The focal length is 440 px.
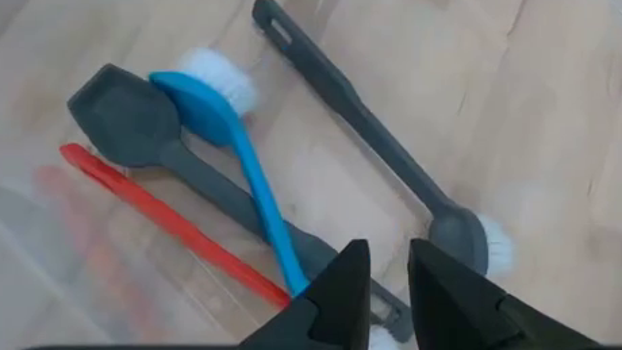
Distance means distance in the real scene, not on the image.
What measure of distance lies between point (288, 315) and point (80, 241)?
19.0cm

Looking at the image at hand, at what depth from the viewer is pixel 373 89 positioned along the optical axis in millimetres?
263

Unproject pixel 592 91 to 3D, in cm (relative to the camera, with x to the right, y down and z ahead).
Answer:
(19.5, -5.8, 28.6)

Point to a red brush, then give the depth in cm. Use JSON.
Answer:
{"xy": [175, 229], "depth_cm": 21.4}

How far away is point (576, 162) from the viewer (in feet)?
0.890

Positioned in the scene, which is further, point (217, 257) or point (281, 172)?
point (281, 172)

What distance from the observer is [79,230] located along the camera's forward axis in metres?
0.224

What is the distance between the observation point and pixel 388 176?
251mm

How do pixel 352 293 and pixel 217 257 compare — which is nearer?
pixel 352 293

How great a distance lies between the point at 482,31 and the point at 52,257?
0.920 feet

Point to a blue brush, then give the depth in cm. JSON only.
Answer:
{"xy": [242, 157], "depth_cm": 20.9}

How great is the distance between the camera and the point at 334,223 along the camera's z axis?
24.1 cm

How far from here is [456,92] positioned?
27.0 centimetres

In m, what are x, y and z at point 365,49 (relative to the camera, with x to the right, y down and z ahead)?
(0.034, -0.077, 0.268)

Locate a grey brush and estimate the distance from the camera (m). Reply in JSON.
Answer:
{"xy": [161, 142], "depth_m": 0.218}

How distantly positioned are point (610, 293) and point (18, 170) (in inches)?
13.39

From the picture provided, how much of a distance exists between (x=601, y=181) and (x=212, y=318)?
0.834 ft

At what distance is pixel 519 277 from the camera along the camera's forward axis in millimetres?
249

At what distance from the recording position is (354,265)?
0.087m

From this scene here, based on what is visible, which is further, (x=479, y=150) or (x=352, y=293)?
(x=479, y=150)
